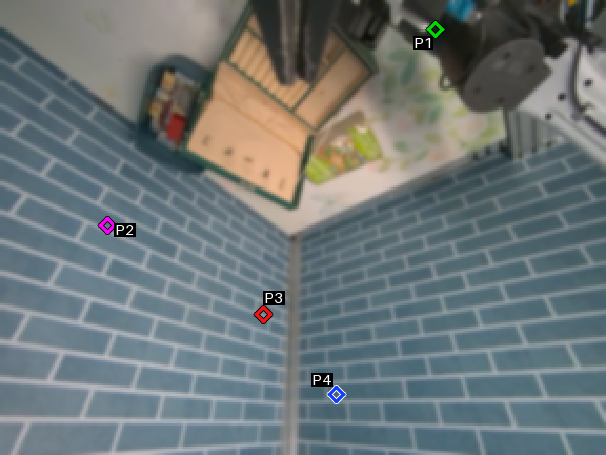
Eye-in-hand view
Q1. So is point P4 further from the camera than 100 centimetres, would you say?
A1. No.

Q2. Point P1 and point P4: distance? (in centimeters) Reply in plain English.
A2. The distance of point P1 from point P4 is about 76.0 centimetres.

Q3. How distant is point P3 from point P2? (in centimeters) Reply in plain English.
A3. As the crow flies, point P2 to point P3 is 47.2 centimetres.

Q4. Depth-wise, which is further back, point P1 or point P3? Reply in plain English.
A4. Of point P1 and point P3, the more distant from the viewpoint is point P3.

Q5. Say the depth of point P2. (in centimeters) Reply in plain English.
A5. Point P2 lies at roughly 52.6 centimetres from the camera.

